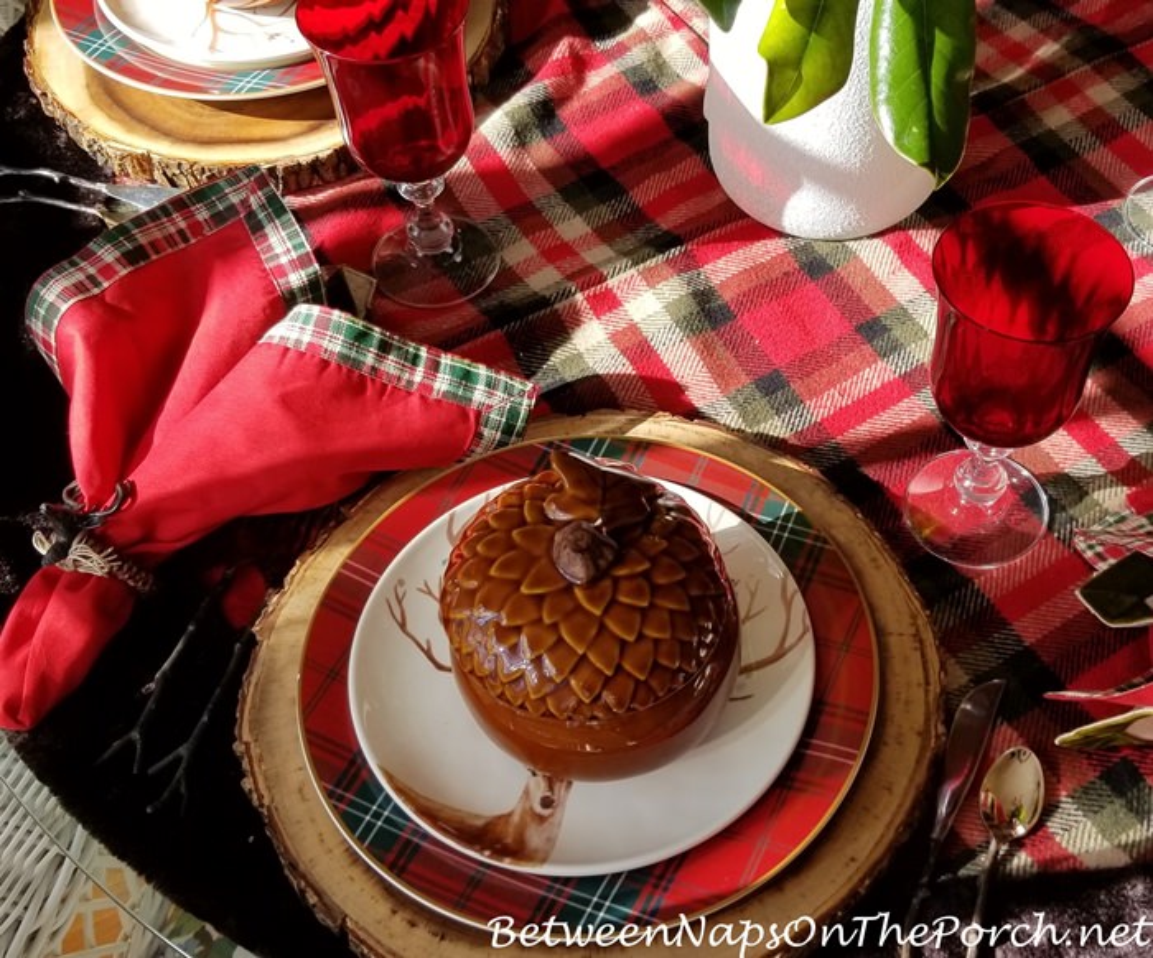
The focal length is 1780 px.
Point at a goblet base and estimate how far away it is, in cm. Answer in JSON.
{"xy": [975, 519], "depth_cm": 88.8}
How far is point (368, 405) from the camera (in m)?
0.893
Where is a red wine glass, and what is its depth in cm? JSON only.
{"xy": [1010, 366], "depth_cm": 78.9}
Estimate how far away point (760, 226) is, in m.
1.033
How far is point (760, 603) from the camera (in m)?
0.818
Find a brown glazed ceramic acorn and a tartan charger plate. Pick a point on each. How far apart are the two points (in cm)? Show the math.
Brown glazed ceramic acorn: at (592, 621), depth ≈ 71.3 cm
Tartan charger plate: at (638, 886), depth ≈ 75.9 cm
Difference across the image ≈ 11.9 cm
Depth difference = 75.9 − 71.3 = 4.6 cm
Straight-line distance = √(difference across the image² + depth difference²) = √(11.9² + 4.6²) = 12.8 cm
